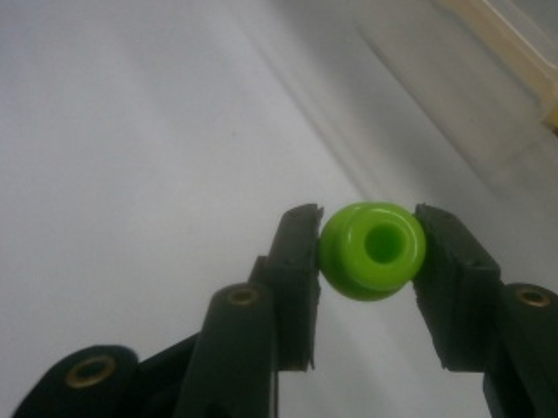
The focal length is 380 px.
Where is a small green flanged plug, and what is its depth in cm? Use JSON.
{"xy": [372, 237], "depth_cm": 8.4}
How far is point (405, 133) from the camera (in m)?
0.201
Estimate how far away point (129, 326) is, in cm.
15.0
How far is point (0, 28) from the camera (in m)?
0.199
